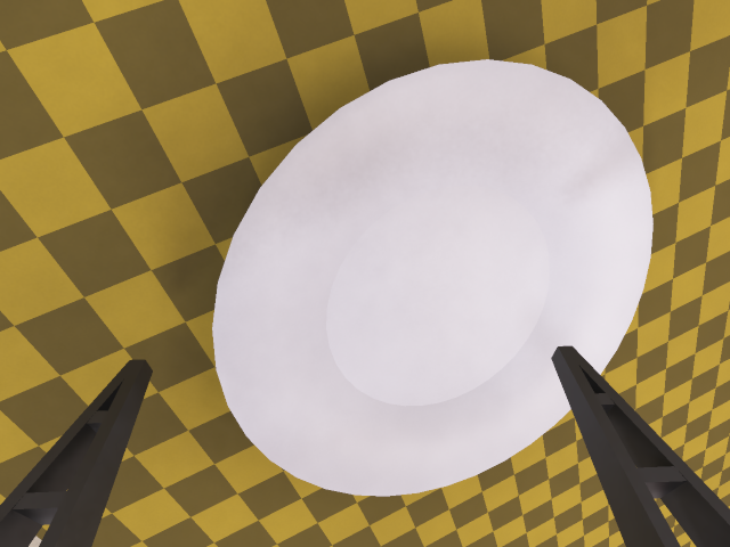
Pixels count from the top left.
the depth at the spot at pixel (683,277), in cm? 18.4
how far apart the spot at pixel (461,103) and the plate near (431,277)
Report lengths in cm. 5.6
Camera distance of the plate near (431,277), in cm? 13.8
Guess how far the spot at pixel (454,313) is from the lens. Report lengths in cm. 14.7
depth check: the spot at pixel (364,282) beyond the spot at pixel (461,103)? Yes
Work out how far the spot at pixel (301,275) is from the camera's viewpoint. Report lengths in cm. 11.6
